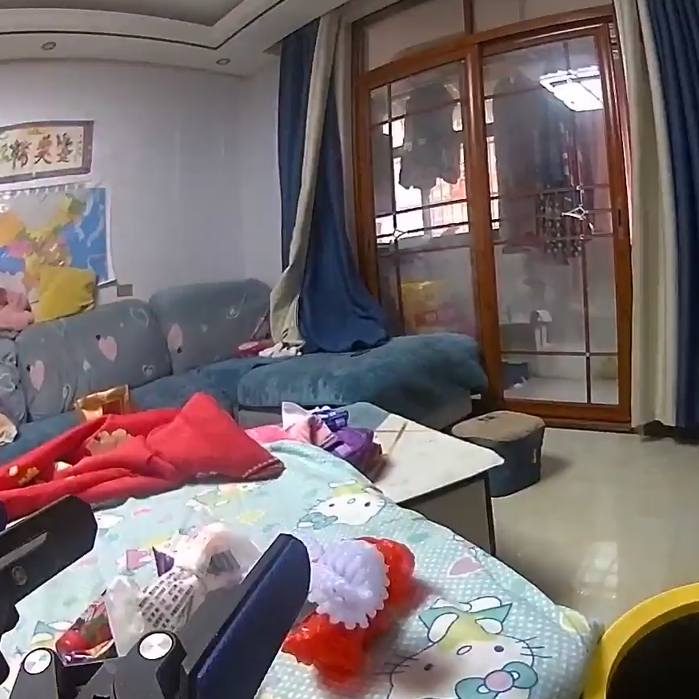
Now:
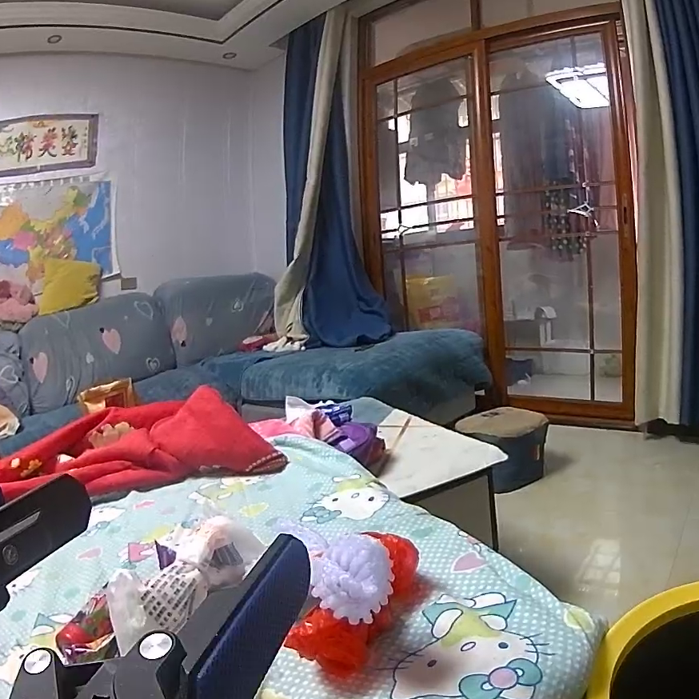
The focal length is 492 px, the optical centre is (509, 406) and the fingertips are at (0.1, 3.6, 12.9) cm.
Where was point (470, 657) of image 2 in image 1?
[466, 661]
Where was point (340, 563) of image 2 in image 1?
[336, 569]
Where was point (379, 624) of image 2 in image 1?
[375, 628]
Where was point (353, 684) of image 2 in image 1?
[350, 688]
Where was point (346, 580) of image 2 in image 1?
[342, 585]
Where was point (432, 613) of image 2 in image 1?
[428, 618]
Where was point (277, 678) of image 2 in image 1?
[275, 684]
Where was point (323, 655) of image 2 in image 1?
[320, 660]
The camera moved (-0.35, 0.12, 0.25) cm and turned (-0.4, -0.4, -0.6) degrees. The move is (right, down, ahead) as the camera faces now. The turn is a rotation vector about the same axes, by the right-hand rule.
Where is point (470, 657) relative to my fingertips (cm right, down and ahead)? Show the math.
Same point in image 1: (466, 661)
Lens distortion: too large to triangulate
Depth ≈ 27.7 cm
Right of the camera ≈ -2.4 cm
Down from the camera ≈ 15.6 cm
From the fingertips = (right, down, depth) − fingertips = (-2.4, 15.6, 27.7) − (0.1, 3.6, 12.9) = (-2.5, 12.0, 14.8) cm
Between the fingers? no
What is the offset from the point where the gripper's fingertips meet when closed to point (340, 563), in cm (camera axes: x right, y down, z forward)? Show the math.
Same point in image 1: (336, 569)
Lens distortion: too large to triangulate
Depth ≈ 25.6 cm
Right of the camera ≈ -9.5 cm
Down from the camera ≈ 8.9 cm
From the fingertips = (right, down, depth) − fingertips = (-9.5, 8.9, 25.6) − (0.1, 3.6, 12.9) = (-9.6, 5.3, 12.7) cm
Between the fingers? no
